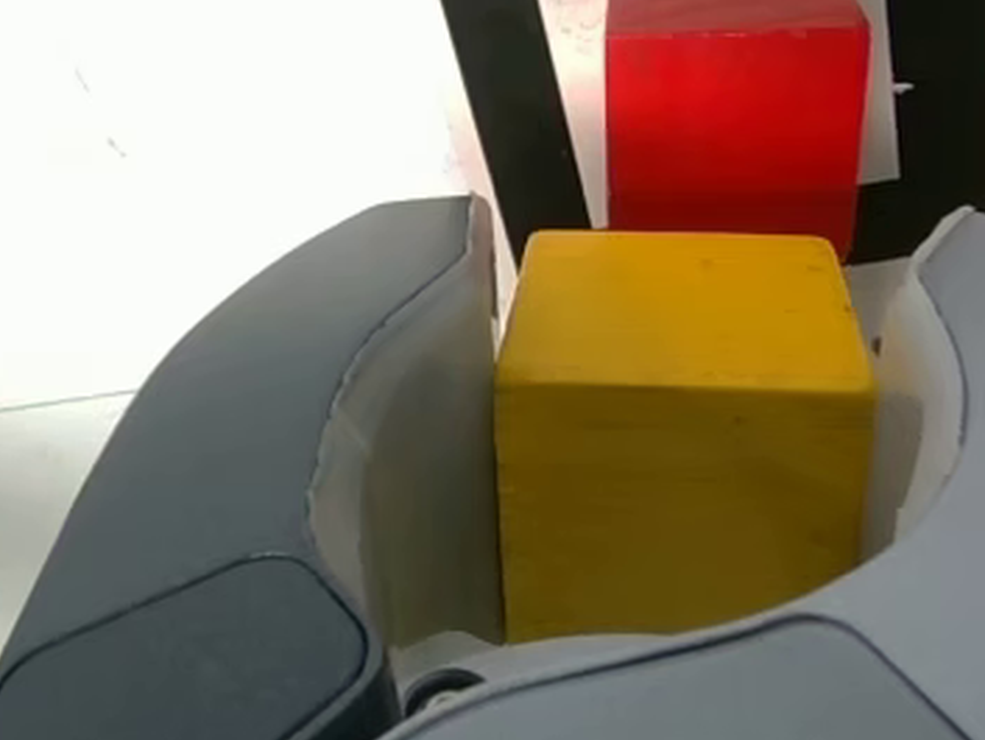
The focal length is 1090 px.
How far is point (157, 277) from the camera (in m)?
0.25
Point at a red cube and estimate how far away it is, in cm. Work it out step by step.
Location: (732, 57)
Edge pixels: (606, 108), (863, 108)
Apparent size = 863 - 606 = 257 px
Real size ~ 3.9 cm
Depth = focal length * real size / apparent size = 1090 * 3.9 / 257 = 16.5 cm
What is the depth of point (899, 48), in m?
0.20
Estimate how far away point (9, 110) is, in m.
0.23
